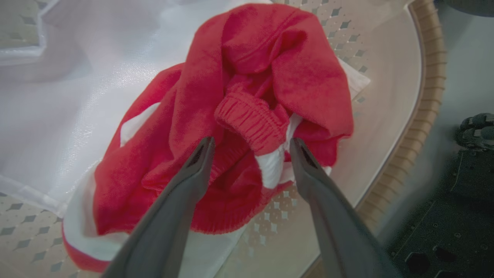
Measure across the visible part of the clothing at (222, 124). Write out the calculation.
Physical size ≈ 16.7 cm
Edges: (93, 210), (333, 51)
Size in the image = √((333 - 93)² + (210 - 51)²) = 288 px
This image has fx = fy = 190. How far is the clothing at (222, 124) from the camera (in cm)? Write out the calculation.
Distance = focal length × physical size / size in the image = 190 × 16.7 / 288 = 11.0 cm
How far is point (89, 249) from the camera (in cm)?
9.7
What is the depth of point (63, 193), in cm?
14.4
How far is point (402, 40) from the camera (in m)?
0.12
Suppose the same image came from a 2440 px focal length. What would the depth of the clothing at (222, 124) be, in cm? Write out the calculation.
Distance = focal length × physical size / size in the image = 2440 × 16.7 / 288 = 141.5 cm
